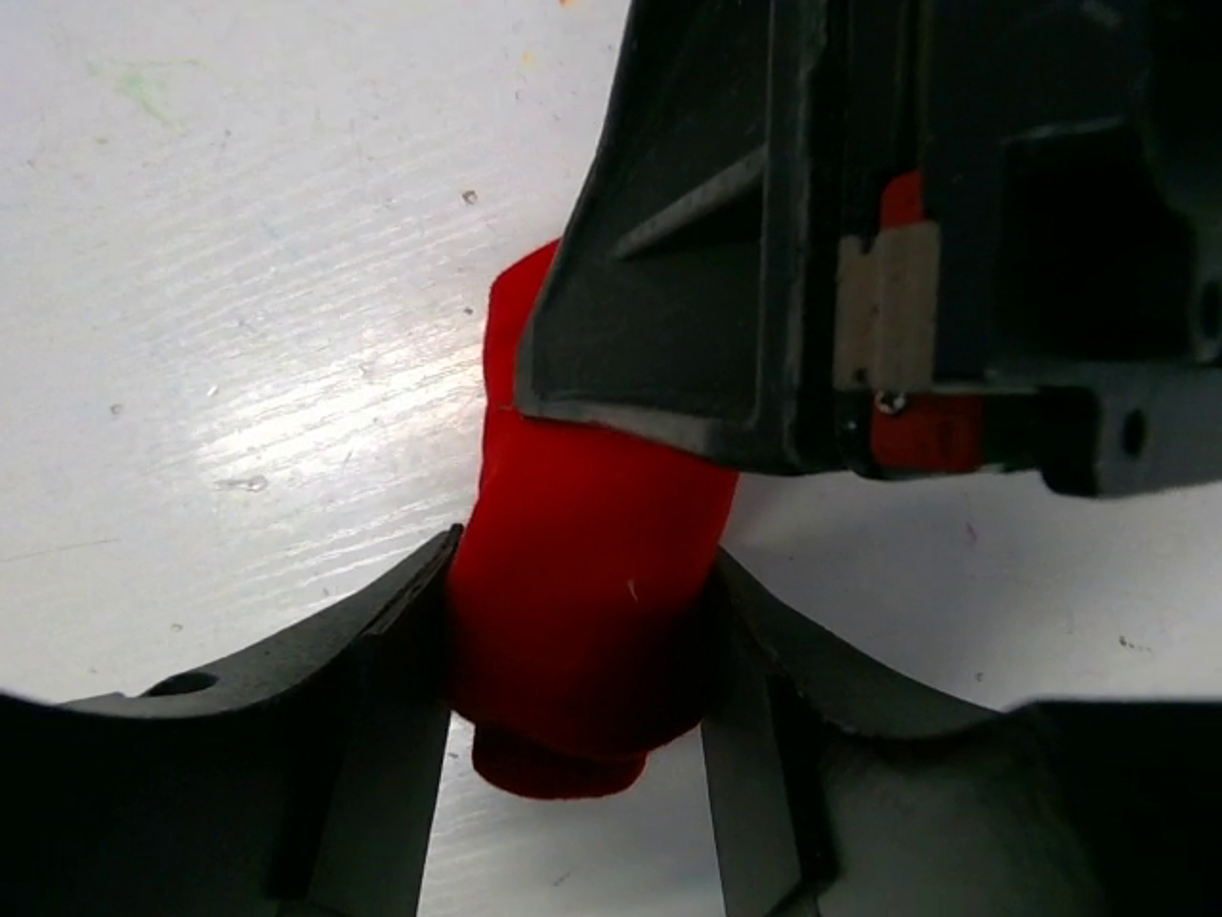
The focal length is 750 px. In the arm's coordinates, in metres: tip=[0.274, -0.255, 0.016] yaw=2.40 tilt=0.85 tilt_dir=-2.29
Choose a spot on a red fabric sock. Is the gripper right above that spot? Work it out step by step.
Red fabric sock: pixel (587, 549)
Where the gripper would land: (578, 552)
Gap right in the picture ≈ 0.004 m
Gap up in the picture ≈ 0.006 m
Picture right, in the arm's axes = (cos(yaw), sin(yaw)) = (cos(2.40), sin(2.40)) = (-0.737, 0.675)
Picture up, in the arm's axes = (-sin(yaw), cos(yaw)) = (-0.675, -0.737)
Move = gap right · picture right + gap up · picture up = 0.004 · (-0.737, 0.675) + 0.006 · (-0.675, -0.737) = (-0.007, -0.002) m
New position = tip + move = (0.274, -0.255) + (-0.007, -0.002) = (0.267, -0.257) m
Length of the move = √((-0.007)² + (-0.002)²) = 0.007 m
Lined up (within 0.02 m)? 0.007 < 0.02, so yes
